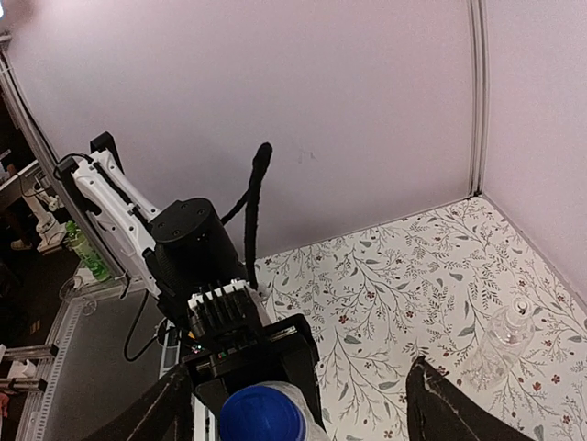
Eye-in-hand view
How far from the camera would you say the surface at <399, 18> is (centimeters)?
It's about 52.9 centimeters away.

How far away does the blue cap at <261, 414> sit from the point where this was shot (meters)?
0.092 meters from the camera.

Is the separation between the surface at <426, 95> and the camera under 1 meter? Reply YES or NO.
YES

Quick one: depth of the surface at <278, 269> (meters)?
0.718 meters or so.

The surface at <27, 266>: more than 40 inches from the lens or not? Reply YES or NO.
YES

